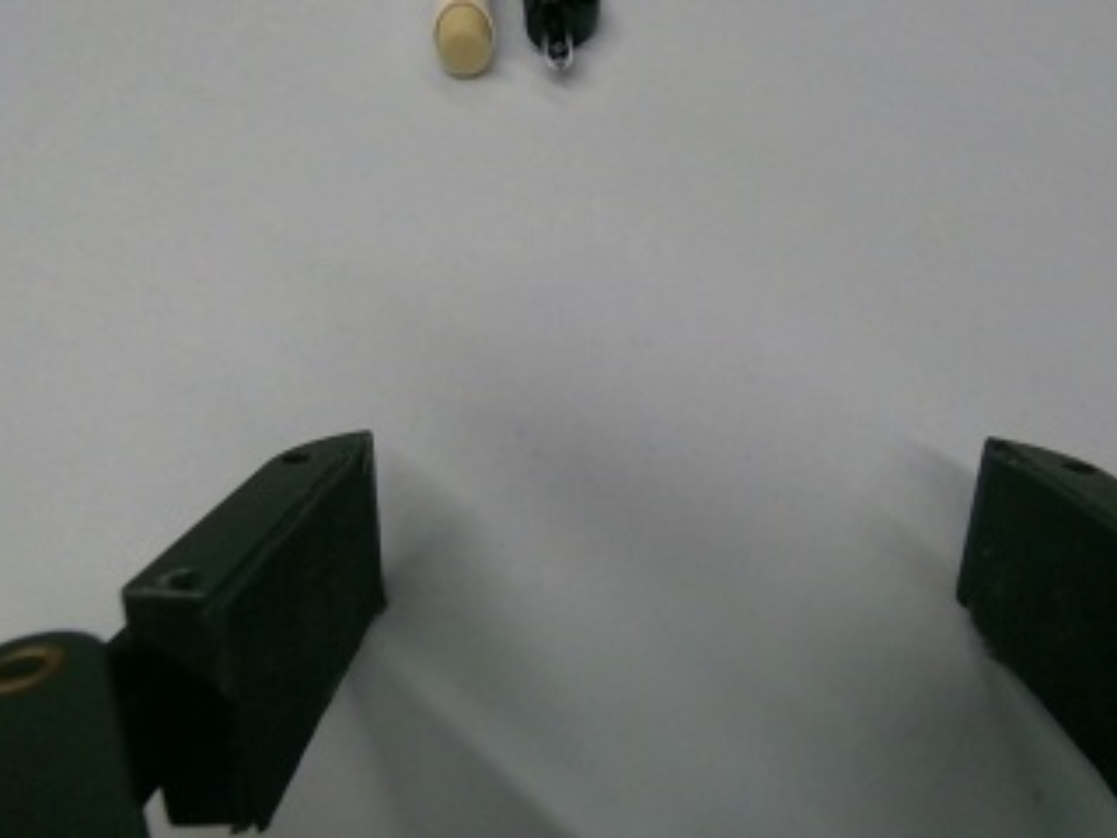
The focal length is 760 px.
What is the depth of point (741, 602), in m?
0.102
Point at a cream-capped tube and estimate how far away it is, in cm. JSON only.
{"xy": [459, 36], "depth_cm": 14.5}
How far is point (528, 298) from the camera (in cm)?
12.7
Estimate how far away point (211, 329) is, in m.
0.124
